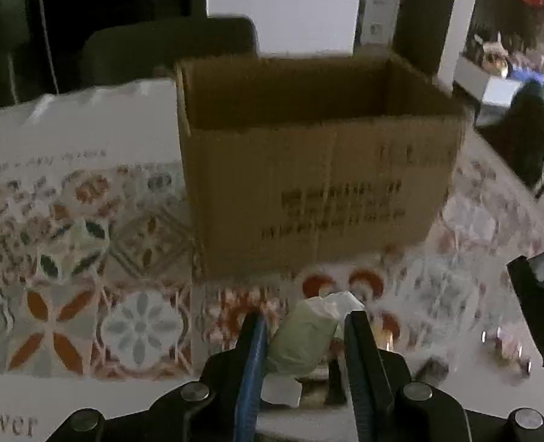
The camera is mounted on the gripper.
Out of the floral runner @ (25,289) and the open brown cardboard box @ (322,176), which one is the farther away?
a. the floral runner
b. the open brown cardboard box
a. the floral runner
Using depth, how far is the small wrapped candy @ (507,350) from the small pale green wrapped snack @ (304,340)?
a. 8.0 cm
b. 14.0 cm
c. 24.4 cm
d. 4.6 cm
c. 24.4 cm
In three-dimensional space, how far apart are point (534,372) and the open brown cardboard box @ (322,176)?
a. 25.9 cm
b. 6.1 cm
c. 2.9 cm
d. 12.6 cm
a. 25.9 cm
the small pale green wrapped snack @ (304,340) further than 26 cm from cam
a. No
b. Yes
a. No
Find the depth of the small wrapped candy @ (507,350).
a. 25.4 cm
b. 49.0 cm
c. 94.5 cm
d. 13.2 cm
a. 25.4 cm
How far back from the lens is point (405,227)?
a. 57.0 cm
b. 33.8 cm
b. 33.8 cm
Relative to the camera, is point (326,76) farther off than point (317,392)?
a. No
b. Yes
b. Yes
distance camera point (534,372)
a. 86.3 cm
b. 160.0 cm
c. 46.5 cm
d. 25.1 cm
d. 25.1 cm
